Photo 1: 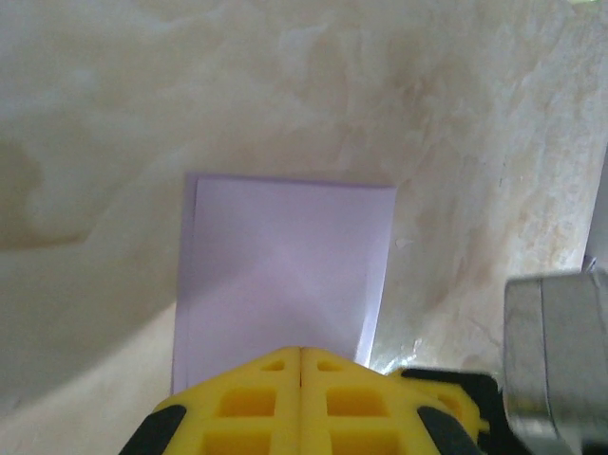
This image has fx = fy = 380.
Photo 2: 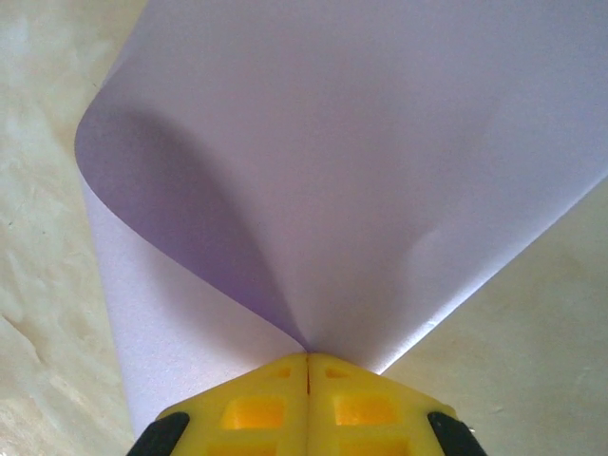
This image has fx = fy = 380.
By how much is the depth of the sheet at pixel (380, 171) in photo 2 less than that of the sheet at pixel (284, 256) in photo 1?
5.1 cm

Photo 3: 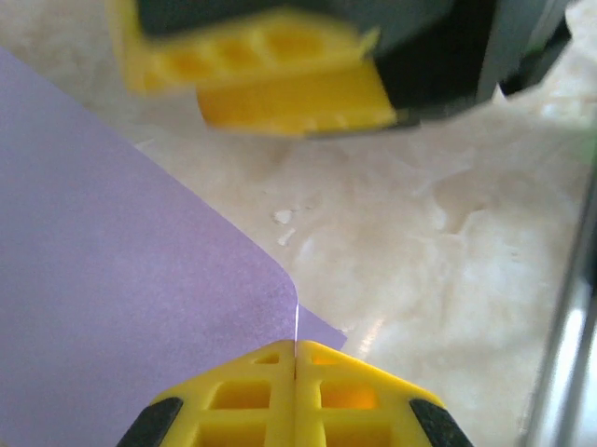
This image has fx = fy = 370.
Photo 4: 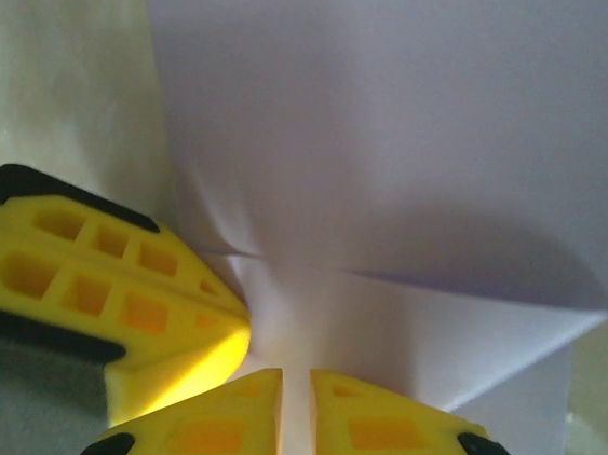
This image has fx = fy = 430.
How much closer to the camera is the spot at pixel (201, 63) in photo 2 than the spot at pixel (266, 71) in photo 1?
2.0 cm

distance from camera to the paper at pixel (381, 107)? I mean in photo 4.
8.1 cm

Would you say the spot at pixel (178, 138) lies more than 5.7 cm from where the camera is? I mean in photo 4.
yes

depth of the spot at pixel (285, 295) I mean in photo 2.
9.2 cm

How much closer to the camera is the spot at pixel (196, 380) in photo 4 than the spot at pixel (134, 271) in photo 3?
4.8 cm

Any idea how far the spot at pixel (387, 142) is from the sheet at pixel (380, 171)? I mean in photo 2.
0.6 cm

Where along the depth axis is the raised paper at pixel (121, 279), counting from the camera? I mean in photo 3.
14.2 cm

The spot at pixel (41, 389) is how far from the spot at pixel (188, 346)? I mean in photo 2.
7.9 cm

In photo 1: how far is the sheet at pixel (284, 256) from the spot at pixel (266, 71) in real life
5.9 cm

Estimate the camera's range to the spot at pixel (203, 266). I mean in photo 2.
10.0 cm

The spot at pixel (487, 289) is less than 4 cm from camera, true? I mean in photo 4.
no

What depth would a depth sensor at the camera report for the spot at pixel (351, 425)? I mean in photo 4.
6.8 cm

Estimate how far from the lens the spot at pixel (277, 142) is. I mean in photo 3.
18.2 cm

